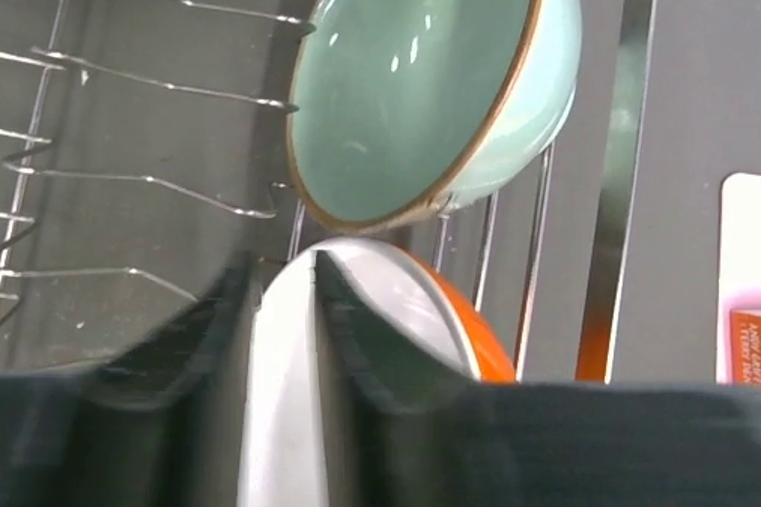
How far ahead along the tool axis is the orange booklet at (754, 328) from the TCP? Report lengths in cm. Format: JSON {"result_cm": 4.5}
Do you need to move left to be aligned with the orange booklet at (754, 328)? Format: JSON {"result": false}
